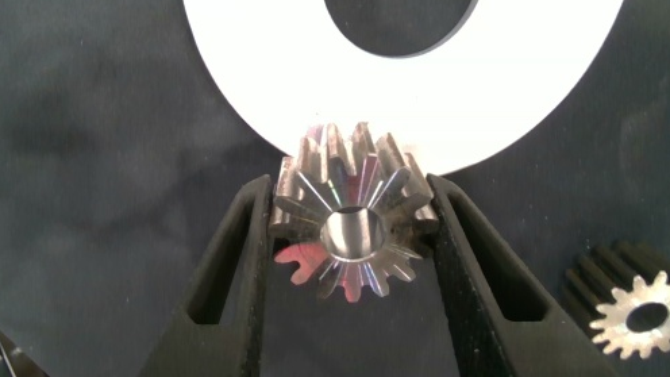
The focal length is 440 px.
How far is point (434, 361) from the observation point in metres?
0.21

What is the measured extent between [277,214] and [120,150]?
86 mm

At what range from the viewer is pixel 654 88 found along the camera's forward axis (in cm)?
16.0

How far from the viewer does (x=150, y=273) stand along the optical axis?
0.18m

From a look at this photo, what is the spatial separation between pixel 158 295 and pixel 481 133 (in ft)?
0.49

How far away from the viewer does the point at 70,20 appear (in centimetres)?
14.3

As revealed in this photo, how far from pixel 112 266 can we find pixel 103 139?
0.06 meters

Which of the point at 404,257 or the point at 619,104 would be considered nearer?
the point at 404,257

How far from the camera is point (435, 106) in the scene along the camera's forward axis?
6.05 inches

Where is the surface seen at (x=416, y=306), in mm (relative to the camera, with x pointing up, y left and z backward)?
(-52, -36, -194)

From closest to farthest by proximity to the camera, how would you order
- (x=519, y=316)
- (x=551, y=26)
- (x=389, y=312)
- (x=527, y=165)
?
1. (x=519, y=316)
2. (x=551, y=26)
3. (x=527, y=165)
4. (x=389, y=312)

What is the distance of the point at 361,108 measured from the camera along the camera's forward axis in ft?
0.50

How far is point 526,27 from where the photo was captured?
14.5cm

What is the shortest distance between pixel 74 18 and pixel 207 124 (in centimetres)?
5.5

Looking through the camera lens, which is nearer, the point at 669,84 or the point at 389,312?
the point at 669,84

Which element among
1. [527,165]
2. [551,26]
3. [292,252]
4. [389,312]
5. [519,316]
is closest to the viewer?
[519,316]

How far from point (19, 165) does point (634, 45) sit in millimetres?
224

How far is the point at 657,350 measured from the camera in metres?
0.21

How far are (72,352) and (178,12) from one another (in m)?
0.17

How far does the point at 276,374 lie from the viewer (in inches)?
8.17

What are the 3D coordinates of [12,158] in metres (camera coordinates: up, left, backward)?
(0.012, 0.124, -0.161)

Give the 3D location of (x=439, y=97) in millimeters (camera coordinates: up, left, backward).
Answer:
(30, -35, -153)

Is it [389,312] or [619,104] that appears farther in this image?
[389,312]
